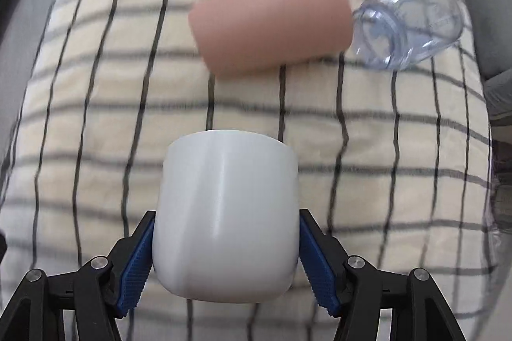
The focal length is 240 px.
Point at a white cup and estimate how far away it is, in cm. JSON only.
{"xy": [226, 228], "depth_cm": 8.4}
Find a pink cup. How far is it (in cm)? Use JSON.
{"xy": [294, 16], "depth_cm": 13.3}
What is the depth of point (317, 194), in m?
0.189
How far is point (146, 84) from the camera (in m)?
0.205
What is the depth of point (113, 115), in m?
0.207
